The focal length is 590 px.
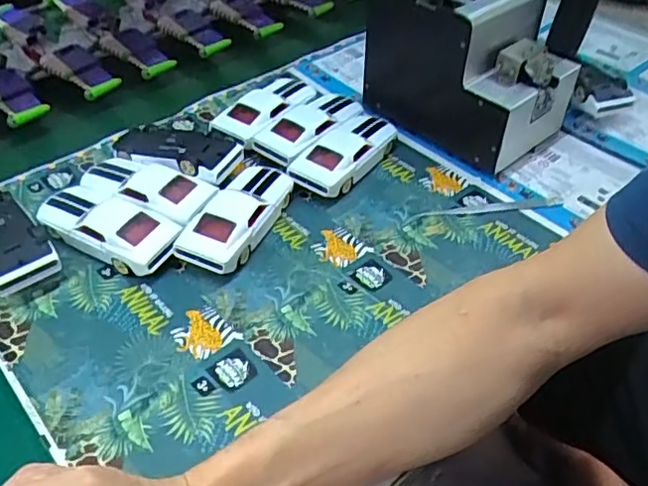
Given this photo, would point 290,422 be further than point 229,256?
No

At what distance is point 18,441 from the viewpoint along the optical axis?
1.298 feet

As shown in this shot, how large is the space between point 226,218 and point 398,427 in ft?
0.764

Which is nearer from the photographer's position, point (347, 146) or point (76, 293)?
point (76, 293)

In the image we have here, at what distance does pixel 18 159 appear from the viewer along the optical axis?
66.5 centimetres

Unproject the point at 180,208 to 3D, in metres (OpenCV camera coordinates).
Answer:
(-0.124, -0.030, 0.512)

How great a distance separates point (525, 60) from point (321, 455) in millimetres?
401

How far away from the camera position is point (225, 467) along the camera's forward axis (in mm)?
321

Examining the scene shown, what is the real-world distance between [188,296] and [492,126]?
314 mm

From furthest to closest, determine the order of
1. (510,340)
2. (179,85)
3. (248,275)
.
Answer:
(179,85) → (248,275) → (510,340)

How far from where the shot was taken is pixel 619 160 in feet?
1.986

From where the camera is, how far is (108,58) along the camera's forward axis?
0.740 metres

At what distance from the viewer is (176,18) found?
2.555ft

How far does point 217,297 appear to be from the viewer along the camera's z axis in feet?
1.578

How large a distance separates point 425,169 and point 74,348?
0.358 m

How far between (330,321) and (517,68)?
293mm

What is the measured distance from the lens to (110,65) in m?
0.717

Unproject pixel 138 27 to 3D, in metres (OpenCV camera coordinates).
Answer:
(-0.253, -0.294, 0.810)

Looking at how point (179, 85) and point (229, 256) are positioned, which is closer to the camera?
point (229, 256)

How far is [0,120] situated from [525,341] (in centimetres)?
58.5

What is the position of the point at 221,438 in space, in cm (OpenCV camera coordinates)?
(-6.8, 13.1, 39.6)

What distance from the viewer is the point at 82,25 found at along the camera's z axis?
78.7cm

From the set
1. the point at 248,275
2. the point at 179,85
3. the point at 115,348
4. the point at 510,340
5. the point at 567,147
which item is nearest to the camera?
the point at 510,340
